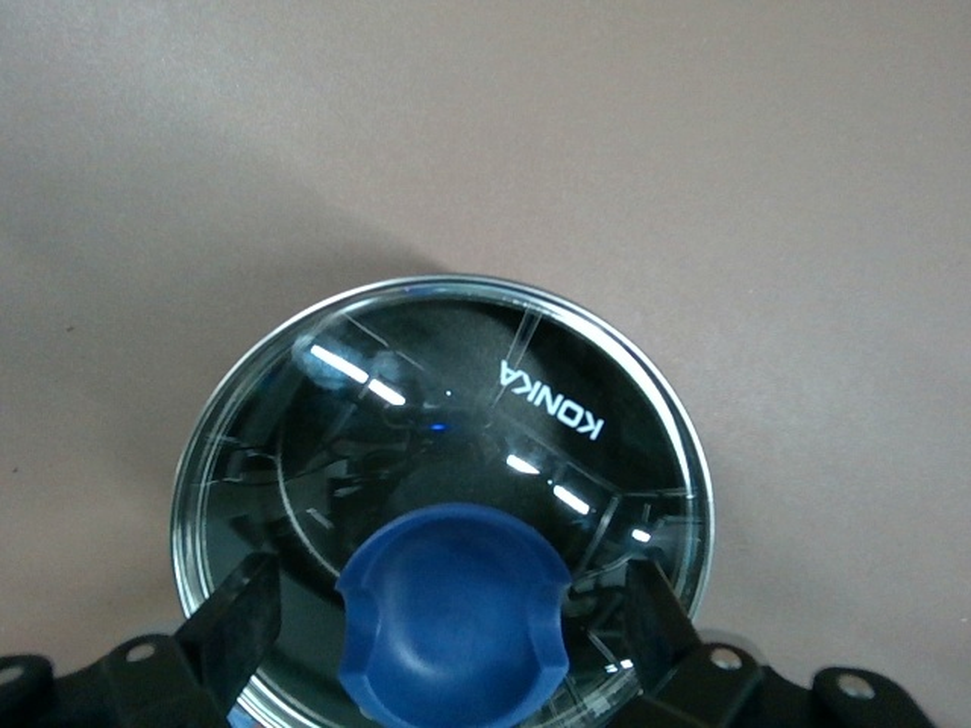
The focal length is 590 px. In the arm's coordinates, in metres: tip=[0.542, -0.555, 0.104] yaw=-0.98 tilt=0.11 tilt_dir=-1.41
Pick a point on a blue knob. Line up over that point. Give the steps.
Blue knob: at (454, 637)
Spot straight below the gripper: (453, 592)
Offset right in the image ≈ 0.000 m
Offset up in the image ≈ 0.000 m
Image right, in the arm's axes = (cos(yaw), sin(yaw)) = (cos(-0.98), sin(-0.98)) = (0.557, -0.830)
Image up, in the arm's axes = (-sin(yaw), cos(yaw)) = (0.830, 0.557)
Move = offset right · image right + offset up · image up = 0.000 · (0.557, -0.830) + 0.000 · (0.830, 0.557) = (0.000, 0.000) m
Goal = tip + move = (0.542, -0.555) + (0.000, 0.000) = (0.542, -0.555) m
Distance to move = √(0.000² + 0.000²) = 0.000 m
Lined up before the move (within 0.02 m)? 0.000 < 0.02, so yes
